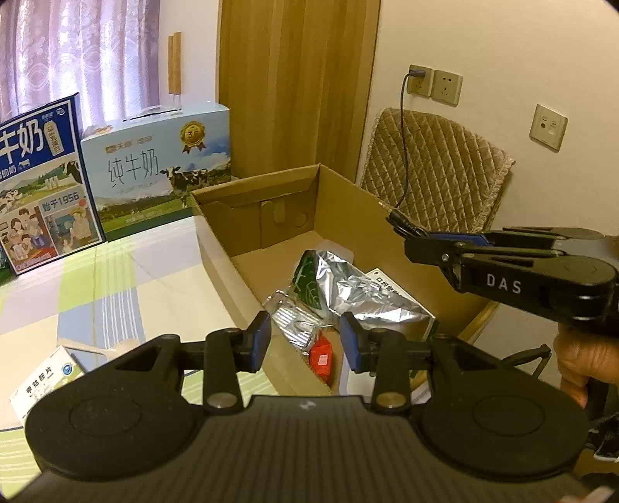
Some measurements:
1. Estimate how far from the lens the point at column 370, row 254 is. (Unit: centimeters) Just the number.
41.3
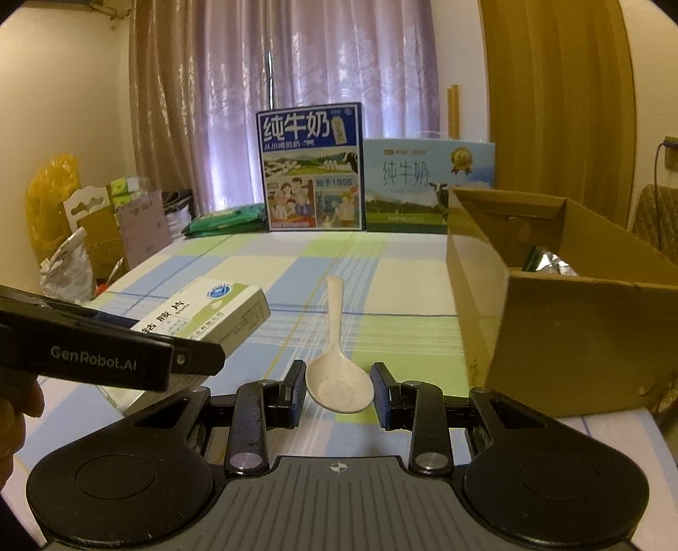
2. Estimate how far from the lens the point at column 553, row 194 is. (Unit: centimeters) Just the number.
65.0
